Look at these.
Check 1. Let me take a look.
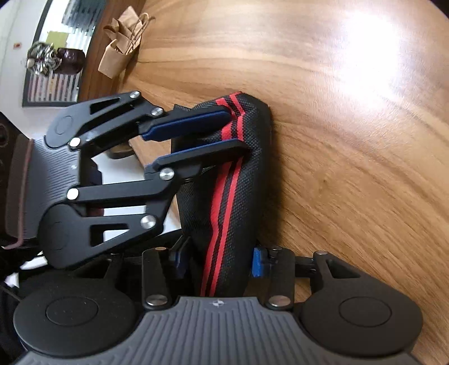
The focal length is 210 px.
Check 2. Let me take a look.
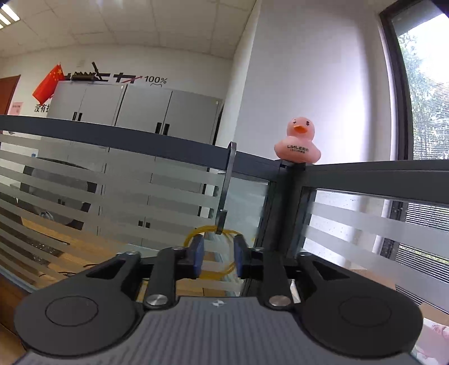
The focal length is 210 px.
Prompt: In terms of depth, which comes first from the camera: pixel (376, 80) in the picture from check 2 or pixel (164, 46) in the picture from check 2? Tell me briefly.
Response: Pixel (376, 80) in the picture from check 2 is closer to the camera.

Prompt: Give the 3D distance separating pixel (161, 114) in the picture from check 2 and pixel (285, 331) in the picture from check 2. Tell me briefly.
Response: approx 211.2 cm

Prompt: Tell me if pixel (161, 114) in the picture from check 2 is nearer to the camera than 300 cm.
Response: Yes.

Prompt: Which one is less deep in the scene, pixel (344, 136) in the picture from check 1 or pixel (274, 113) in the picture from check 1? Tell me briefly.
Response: That would be pixel (344, 136) in the picture from check 1.

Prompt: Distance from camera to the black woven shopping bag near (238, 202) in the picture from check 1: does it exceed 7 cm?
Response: Yes.

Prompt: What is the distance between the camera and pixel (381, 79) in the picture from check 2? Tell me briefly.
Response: About 87.7 cm.

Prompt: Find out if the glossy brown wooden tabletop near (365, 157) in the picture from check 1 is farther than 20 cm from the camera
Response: No.

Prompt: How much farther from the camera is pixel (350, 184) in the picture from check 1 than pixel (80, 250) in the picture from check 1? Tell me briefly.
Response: 2.9 cm farther.

